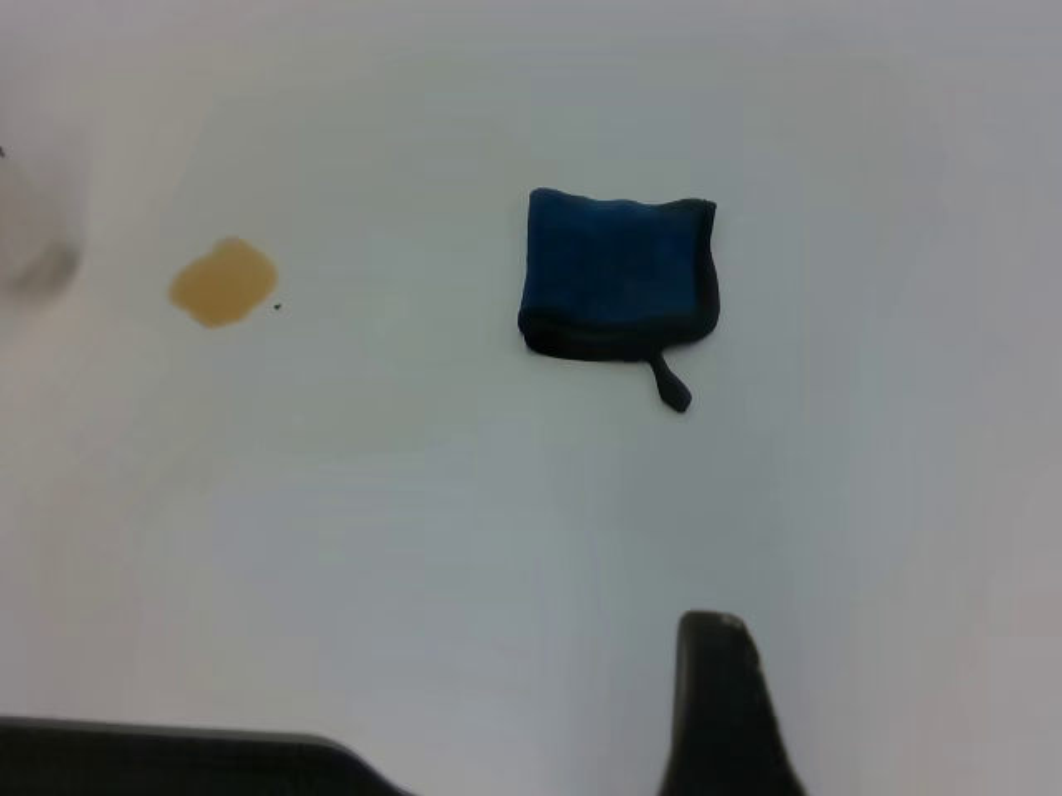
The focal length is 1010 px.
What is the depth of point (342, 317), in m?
0.586
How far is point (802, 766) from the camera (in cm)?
43.4
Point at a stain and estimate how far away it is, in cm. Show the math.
Pixel: (226, 282)
Edges: (190, 314), (259, 252)
Apparent span = √((259 − 190)² + (314 − 252)²) = 93 px
Actual span ≈ 5.7 cm
Depth = focal length × actual span / apparent span = 1010 × 5.7 / 93 = 61.9 cm
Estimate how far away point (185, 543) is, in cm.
51.0
